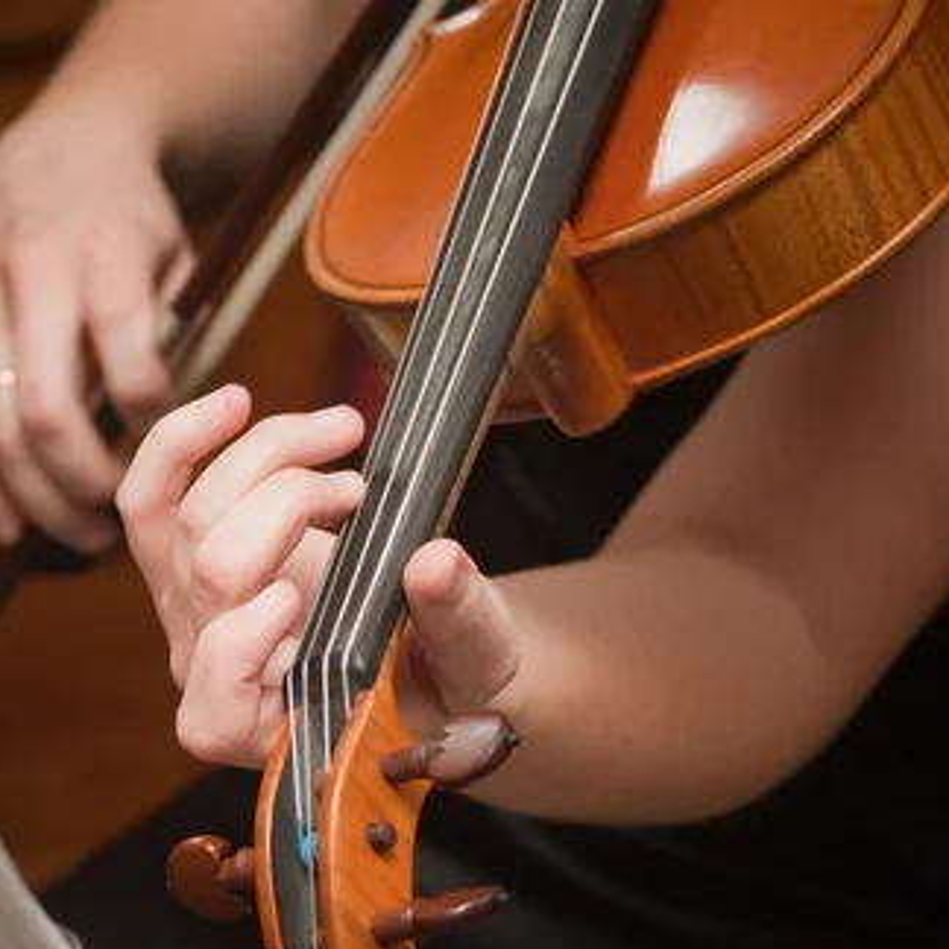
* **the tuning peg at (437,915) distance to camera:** 58 cm.
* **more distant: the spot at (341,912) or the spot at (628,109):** The spot at (628,109).
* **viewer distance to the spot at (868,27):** 67 cm.
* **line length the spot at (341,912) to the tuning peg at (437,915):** 2 cm.
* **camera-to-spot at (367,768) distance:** 59 cm.
